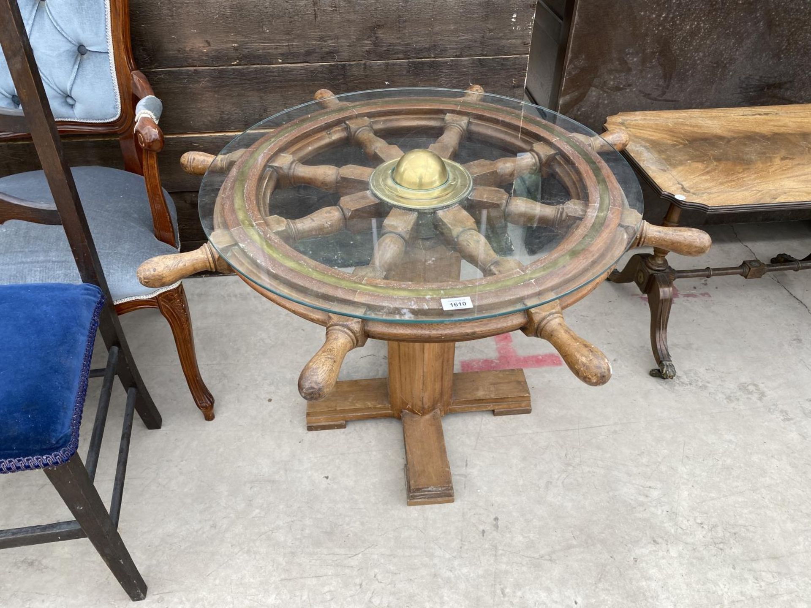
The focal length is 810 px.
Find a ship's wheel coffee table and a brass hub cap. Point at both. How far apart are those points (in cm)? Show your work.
Ship's wheel coffee table: pixel (423, 245), depth ≈ 129.4 cm
Brass hub cap: pixel (421, 182), depth ≈ 137.5 cm
Offset across the image ≈ 11.3 cm
Depth offset = 137.5 - 129.4 = 8.1 cm
Straight-line distance = √(offset across the image² + depth offset²) = √(11.3² + 8.1²) = 13.9 cm
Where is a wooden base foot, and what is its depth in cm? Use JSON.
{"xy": [464, 399], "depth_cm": 181.0}
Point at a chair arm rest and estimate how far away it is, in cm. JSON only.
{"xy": [147, 113], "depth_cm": 156.3}
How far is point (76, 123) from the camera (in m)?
1.699
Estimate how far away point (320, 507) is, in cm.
163.7
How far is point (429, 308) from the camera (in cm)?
115.8
